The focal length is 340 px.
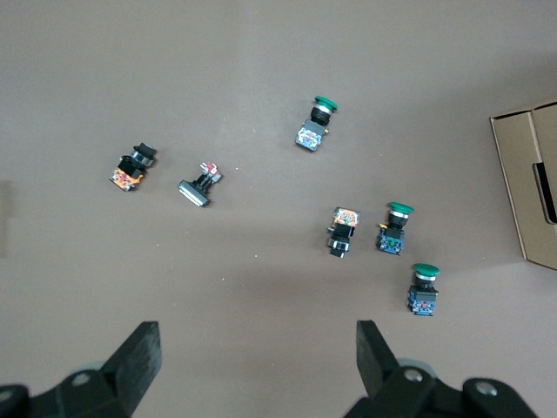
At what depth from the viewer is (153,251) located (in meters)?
0.555

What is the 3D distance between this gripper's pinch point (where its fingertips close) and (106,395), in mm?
77

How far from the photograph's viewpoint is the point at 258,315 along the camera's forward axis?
0.565 m

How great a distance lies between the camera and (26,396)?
0.341 ft

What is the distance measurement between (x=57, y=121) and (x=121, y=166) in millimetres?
138

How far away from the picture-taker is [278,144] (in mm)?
537

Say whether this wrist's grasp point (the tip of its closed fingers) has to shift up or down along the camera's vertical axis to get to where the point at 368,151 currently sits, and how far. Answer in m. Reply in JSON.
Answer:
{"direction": "up", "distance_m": 0.153}

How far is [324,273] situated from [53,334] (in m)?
0.474

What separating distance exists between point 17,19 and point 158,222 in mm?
379

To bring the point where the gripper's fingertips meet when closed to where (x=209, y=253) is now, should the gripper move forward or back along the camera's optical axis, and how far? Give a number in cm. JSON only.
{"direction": "forward", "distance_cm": 39.1}

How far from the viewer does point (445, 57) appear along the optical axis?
52.1 centimetres

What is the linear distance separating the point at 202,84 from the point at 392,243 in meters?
0.389

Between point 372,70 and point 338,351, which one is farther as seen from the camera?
point 338,351

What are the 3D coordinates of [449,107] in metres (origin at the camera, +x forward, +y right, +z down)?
(0.529, 0.267, -0.163)

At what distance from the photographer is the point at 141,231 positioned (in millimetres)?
552

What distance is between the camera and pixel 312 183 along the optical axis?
1.779ft

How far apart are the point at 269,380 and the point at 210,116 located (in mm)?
453

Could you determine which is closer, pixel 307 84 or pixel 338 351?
pixel 307 84

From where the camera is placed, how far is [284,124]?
533 mm

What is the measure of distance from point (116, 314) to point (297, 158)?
1.320 ft

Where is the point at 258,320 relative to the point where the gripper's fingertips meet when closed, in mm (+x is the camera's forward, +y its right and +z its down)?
(402, -27, 126)

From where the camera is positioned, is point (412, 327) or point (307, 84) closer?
point (307, 84)

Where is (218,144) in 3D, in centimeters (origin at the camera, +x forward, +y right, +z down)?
(53.7, -9.9, -10.4)

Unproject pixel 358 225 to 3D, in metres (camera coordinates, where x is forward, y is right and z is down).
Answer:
(0.548, 0.126, 0.025)

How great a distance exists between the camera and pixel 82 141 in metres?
0.538
